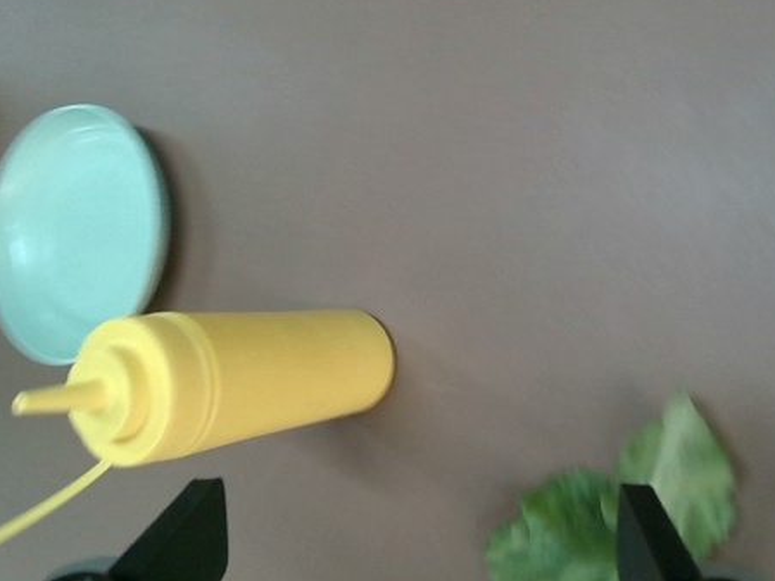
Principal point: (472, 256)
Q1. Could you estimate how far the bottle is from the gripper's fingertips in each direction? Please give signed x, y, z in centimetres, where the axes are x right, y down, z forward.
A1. [-10.9, -0.9, 9.5]

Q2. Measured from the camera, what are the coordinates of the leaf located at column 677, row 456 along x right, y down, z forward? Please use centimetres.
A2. [9.4, 9.1, 30.5]

